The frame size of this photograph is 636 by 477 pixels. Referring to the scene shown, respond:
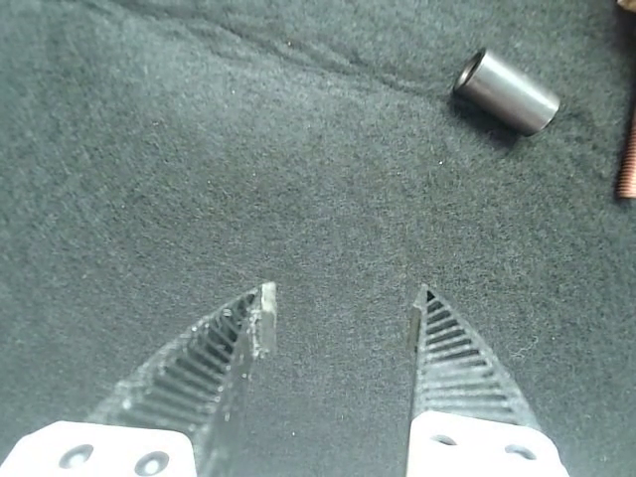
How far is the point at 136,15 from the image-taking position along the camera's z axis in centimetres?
15.6

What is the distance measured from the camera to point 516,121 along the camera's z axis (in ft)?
0.538

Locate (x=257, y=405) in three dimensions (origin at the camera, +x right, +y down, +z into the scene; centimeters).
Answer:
(-1.9, 6.3, 16.5)

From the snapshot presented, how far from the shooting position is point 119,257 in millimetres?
158

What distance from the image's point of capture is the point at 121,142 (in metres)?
0.156

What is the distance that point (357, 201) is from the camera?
16.7 cm

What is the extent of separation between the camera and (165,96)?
15.8 cm

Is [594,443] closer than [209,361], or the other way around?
[209,361]

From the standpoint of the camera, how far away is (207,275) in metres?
0.161

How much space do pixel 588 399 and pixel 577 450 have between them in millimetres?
21

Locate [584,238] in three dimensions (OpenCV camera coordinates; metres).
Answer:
(0.108, 0.002, 0.178)

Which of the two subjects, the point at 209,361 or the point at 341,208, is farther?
the point at 341,208

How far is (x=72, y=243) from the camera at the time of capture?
156 mm

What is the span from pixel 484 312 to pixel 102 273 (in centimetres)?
14.1

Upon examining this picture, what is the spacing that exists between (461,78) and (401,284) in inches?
3.13

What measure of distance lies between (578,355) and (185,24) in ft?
0.634

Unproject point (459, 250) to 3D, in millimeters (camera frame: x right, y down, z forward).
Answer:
(57, 7, 172)

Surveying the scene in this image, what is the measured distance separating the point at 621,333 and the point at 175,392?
17.8cm

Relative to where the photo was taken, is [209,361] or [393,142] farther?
[393,142]

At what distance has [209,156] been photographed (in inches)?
6.29
